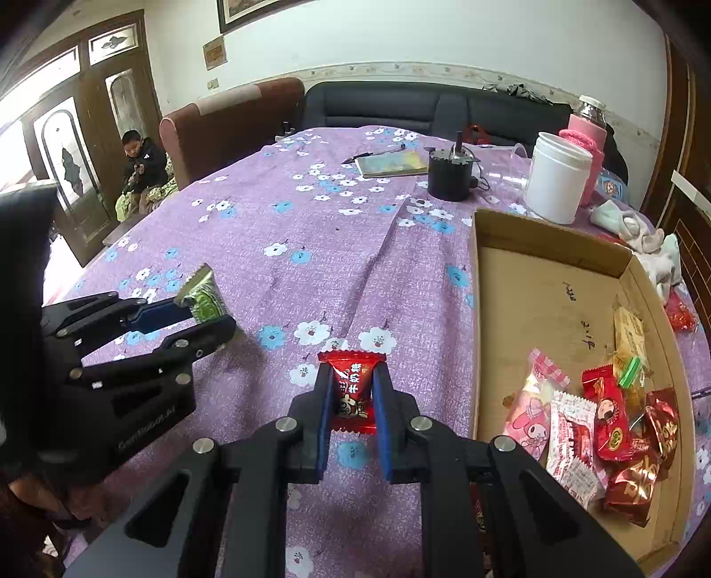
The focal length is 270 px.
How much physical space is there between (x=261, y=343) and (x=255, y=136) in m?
1.552

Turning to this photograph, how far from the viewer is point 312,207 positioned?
1.047 ft

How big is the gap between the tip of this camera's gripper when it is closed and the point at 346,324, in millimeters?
73

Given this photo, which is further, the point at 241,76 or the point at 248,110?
the point at 241,76

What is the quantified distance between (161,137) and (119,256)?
46.66 inches

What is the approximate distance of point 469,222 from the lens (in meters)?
0.278

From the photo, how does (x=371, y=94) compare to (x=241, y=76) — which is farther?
(x=241, y=76)

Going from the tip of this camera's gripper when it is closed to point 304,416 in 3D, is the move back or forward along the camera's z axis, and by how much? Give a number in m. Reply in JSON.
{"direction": "back", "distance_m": 0.044}

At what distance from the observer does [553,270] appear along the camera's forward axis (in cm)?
21.1

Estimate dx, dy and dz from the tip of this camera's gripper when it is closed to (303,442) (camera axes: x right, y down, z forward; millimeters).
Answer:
(-16, 7, -55)

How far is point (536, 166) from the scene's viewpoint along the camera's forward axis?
26.2 cm

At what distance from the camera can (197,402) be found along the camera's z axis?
6.38 inches

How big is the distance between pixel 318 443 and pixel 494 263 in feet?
0.714

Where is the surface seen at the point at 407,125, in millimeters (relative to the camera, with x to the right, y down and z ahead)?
(279, -886, 1174)

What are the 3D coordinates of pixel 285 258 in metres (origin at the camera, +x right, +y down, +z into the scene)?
(-0.065, -0.039, 0.258)

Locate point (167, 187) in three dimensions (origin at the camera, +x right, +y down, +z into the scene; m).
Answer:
(-1.265, -0.758, 1.431)

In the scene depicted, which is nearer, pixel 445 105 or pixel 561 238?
pixel 561 238

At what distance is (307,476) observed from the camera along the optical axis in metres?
0.065

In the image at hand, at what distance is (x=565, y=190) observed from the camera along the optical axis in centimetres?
24.3

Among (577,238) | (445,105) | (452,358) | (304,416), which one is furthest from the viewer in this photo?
(445,105)

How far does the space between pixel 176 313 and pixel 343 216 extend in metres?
0.203

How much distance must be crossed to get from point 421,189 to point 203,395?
0.346 metres

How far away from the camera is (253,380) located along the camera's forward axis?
0.570 feet

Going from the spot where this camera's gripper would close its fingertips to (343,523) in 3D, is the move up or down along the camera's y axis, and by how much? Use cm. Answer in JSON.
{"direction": "down", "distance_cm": 8.1}

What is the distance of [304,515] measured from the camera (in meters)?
0.112

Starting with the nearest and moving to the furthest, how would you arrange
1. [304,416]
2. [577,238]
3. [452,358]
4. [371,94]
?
[304,416]
[452,358]
[577,238]
[371,94]

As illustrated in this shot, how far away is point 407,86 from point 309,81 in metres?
0.770
